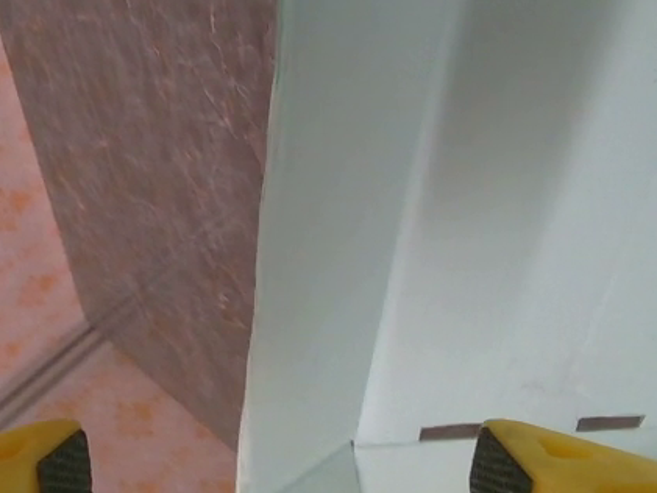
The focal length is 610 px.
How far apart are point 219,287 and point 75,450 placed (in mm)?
354

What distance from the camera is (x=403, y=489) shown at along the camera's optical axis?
17.3 cm

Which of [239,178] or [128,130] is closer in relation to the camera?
[239,178]

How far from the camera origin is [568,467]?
7.7 cm

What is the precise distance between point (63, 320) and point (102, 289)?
0.490ft

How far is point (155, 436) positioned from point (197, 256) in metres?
0.400

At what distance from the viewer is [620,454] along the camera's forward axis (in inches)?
3.19

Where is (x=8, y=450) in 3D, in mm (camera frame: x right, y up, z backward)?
(-42, -27, -77)

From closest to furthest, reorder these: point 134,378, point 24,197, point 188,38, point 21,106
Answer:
1. point 188,38
2. point 21,106
3. point 24,197
4. point 134,378

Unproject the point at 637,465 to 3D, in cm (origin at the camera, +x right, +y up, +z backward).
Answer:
(3.7, -2.6, -7.8)

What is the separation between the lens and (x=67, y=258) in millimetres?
620

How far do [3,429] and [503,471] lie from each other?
29.68 inches

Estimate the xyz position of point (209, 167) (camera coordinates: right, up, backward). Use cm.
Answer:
(-6.8, 4.5, -34.5)

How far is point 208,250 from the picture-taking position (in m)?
0.411

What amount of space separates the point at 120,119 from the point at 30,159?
18.9cm

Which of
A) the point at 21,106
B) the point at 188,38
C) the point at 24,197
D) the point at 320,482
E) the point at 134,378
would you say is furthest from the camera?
the point at 134,378

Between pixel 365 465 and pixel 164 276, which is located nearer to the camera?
pixel 365 465

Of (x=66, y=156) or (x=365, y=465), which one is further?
(x=66, y=156)

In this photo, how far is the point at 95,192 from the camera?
0.467 meters

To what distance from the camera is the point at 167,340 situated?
1.909ft

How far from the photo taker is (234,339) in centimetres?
47.6

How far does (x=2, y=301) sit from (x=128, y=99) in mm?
367

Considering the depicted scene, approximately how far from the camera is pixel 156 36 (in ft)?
0.980
